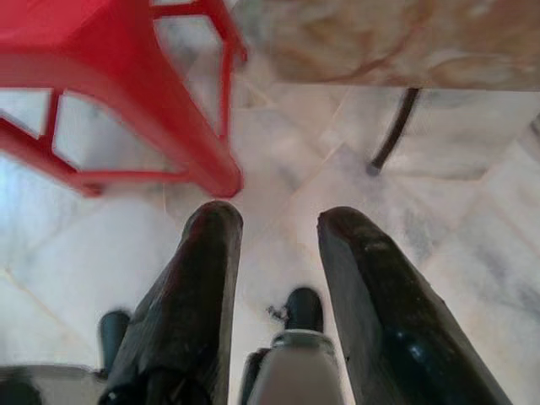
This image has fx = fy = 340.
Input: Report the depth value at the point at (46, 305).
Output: 65.1 cm.
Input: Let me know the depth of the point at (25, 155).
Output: 50.0 cm.
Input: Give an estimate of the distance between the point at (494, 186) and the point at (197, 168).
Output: 56.6 cm.
